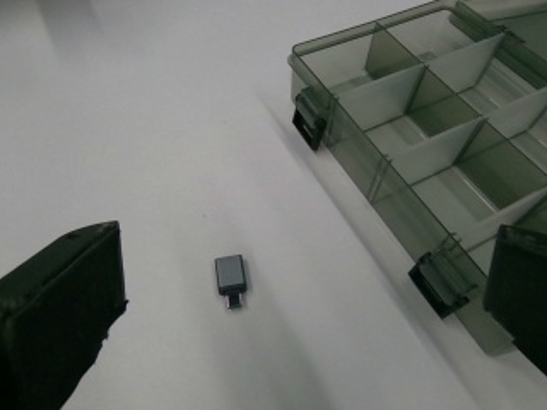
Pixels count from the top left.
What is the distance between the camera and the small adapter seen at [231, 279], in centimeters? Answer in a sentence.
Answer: The small adapter seen at [231, 279] appears at a camera distance of 18.5 cm.
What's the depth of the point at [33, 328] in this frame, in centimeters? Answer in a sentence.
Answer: Looking through the camera, the point at [33, 328] is about 5.8 cm away.
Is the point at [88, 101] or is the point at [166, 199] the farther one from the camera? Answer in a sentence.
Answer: Between the point at [88, 101] and the point at [166, 199], the one lying at greater depth is the point at [88, 101].
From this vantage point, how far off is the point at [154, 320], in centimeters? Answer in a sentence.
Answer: Along the camera's viewing axis, the point at [154, 320] is 18.3 cm out.
